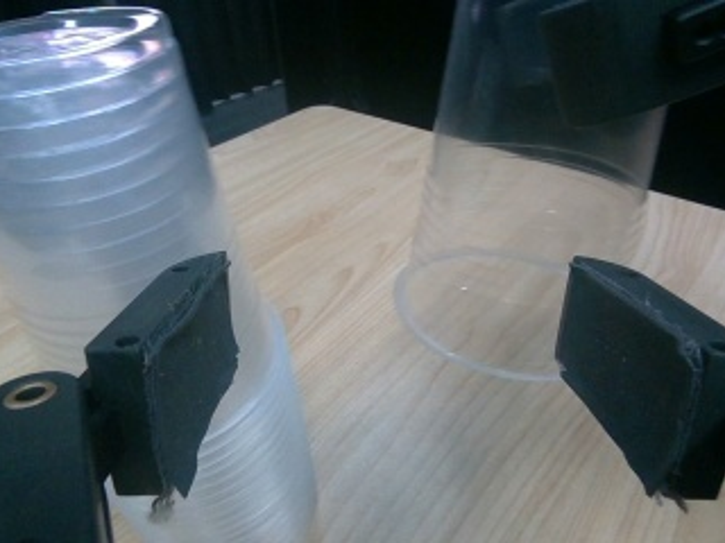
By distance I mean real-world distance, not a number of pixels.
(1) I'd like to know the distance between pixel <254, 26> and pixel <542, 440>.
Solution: 251 cm.
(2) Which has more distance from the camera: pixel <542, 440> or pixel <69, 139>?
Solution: Pixel <542, 440>.
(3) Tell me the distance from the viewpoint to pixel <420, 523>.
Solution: 20 cm.
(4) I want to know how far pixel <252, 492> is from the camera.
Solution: 15 cm.
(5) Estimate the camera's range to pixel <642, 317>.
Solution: 8 cm.
